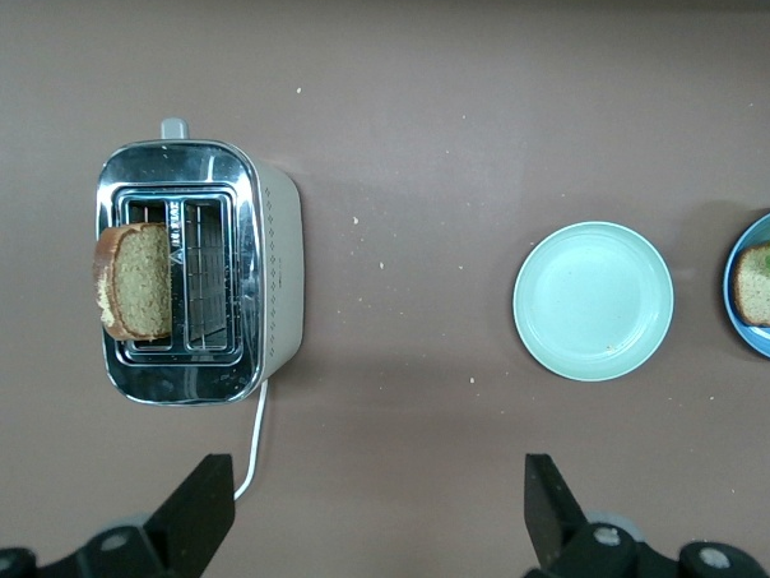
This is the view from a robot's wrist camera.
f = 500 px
Check the wrist cam and decide if the hand goes up or down to aim at the slice at pixel (x=131, y=258). Up.
Tell me the distance from the viewpoint to the toaster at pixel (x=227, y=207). Report lengths in mm. 447mm.
Along the approach direction, how far must the gripper still advance to reach the slice at pixel (x=131, y=258) in mm? 266mm.
Need to align with the toaster: what's my horizontal and vertical correction in mm? 158mm to the left, 100mm up.
